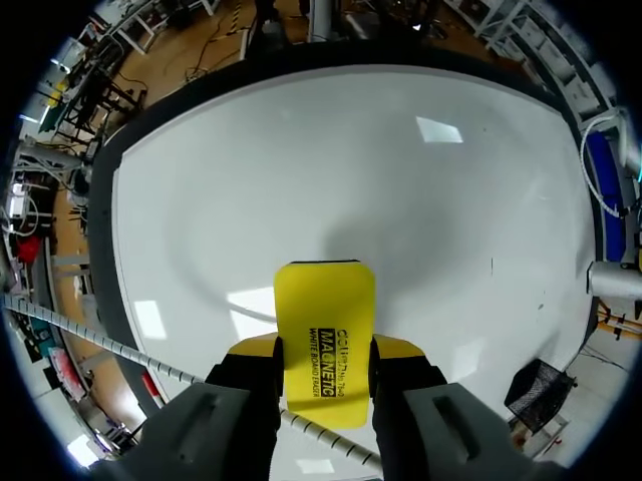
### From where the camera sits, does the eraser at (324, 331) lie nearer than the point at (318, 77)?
yes

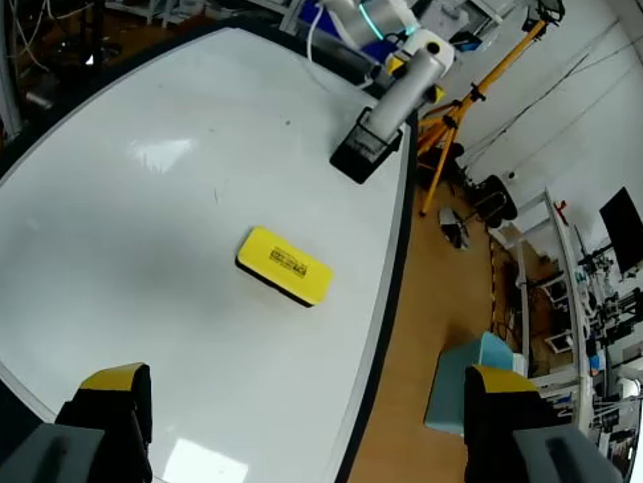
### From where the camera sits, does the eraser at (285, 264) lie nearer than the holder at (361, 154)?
yes

